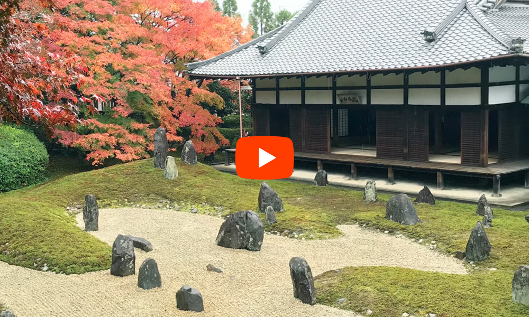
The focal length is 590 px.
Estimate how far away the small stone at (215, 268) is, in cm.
1176.6
